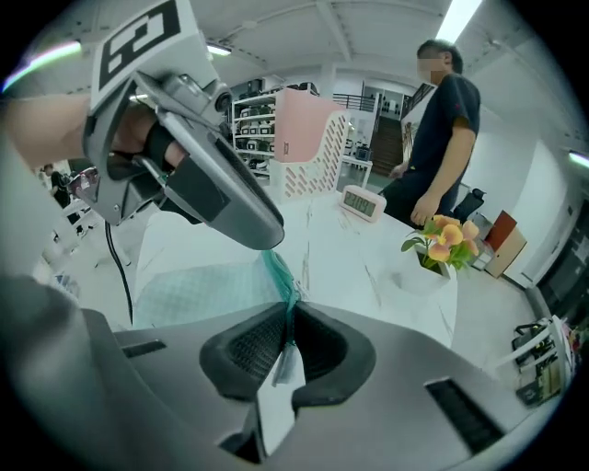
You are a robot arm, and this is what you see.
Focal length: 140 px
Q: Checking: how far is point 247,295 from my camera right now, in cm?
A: The camera is 18.6 cm from point 247,295.
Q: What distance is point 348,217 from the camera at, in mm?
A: Roughly 401 mm from the viewpoint.
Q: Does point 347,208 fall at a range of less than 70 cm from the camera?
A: Yes.
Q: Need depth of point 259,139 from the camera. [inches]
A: 113.1 in, roughly.
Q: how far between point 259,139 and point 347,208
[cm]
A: The distance is about 337.7 cm.
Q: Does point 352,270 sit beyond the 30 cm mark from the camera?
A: No.
